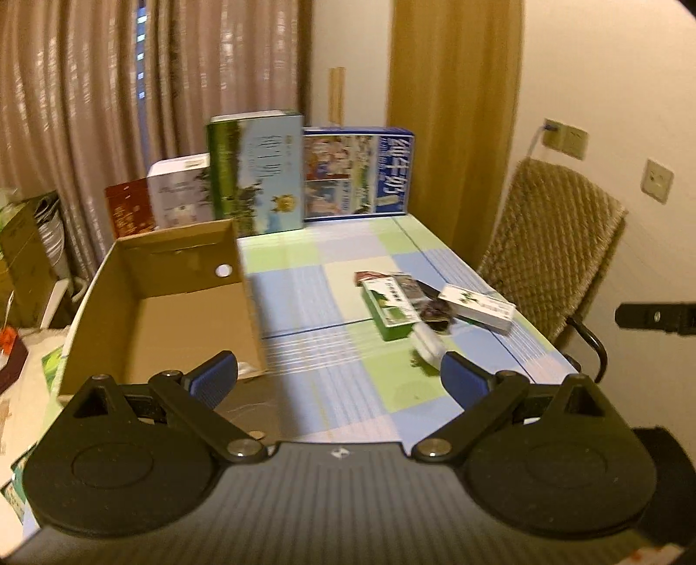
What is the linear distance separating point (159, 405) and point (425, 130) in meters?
0.947

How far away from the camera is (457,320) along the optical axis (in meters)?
0.517

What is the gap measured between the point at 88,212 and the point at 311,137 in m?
1.371

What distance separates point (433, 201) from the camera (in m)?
0.993

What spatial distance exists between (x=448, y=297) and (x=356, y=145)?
0.425 meters

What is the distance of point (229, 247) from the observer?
53.3 cm

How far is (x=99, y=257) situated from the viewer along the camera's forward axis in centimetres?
143.1

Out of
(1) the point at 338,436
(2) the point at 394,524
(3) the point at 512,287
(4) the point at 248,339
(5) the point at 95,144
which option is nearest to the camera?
(2) the point at 394,524

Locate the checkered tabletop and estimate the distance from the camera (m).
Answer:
[313, 304], 0.543 m

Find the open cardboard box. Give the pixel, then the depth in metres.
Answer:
(161, 300), 0.522 metres

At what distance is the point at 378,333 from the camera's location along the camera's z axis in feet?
1.615

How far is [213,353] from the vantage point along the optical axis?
0.434 meters

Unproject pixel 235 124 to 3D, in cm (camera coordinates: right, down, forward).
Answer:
(-20.7, -30.2, 57.8)

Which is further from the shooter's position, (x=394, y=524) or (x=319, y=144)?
(x=319, y=144)

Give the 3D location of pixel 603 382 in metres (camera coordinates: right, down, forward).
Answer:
(0.837, 0.340, 0.728)

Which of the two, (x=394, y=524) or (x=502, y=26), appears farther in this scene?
(x=502, y=26)

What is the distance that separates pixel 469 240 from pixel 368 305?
78.9 centimetres

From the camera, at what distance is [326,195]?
0.779m

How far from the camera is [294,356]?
1.465 ft
